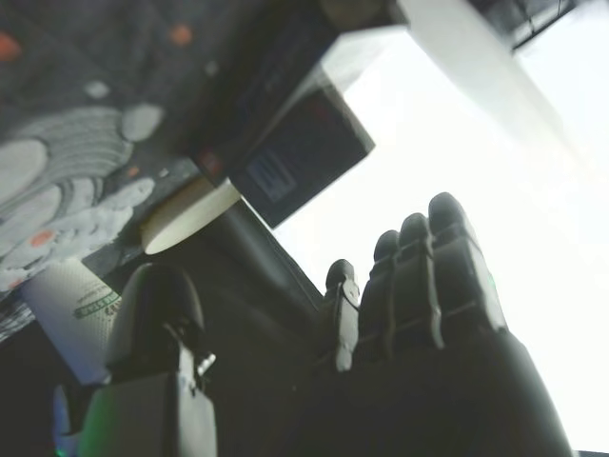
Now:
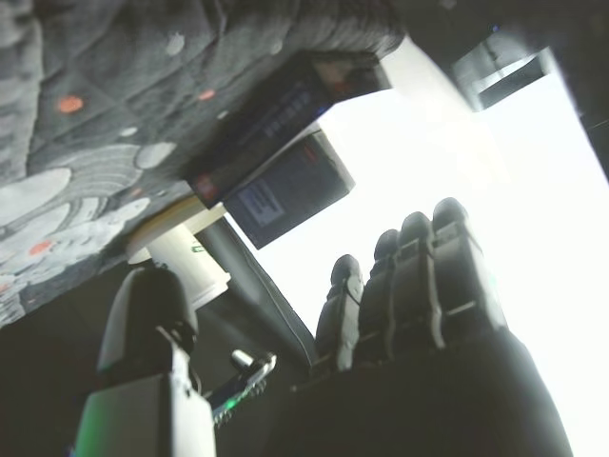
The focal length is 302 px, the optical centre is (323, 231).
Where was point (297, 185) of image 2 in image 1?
[308, 150]
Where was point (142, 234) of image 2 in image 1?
[155, 221]
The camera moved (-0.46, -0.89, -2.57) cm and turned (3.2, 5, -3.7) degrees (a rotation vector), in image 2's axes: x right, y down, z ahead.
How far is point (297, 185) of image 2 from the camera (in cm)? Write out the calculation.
In image 1: (308, 150)
Lens distortion: small
With the camera's turn undone = (308, 150) rotated by (-3.2, -5, 3.7) degrees = (286, 166)
Disparity in y = 166 - 185 = -19 px
Pixels from centre = 166 - 231 = -65 px
Depth = (focal length * move down - pixels from centre * move ahead) / disparity = (302 * (-0.89) - (-65) * (-2.57)) / (-19) = (-268.78 - 167.05) / (-19) = -435.83 / (-19) = 22.9 cm
